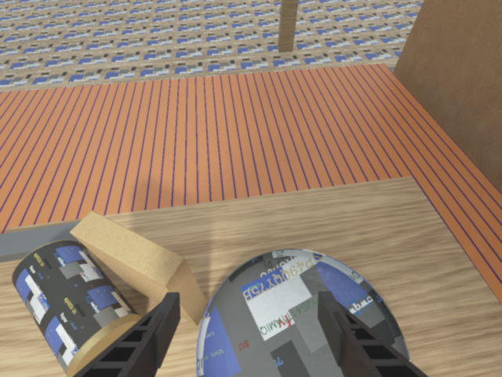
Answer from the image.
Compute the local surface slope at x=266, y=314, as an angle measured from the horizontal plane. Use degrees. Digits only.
0
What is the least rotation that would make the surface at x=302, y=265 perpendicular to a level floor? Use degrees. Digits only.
57
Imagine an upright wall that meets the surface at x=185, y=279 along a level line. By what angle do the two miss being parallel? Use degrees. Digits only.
0
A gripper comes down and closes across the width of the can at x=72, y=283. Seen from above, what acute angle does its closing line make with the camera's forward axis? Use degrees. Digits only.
41
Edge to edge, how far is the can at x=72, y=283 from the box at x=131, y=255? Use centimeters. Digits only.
0.8
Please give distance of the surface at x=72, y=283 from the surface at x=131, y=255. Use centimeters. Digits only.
10.4
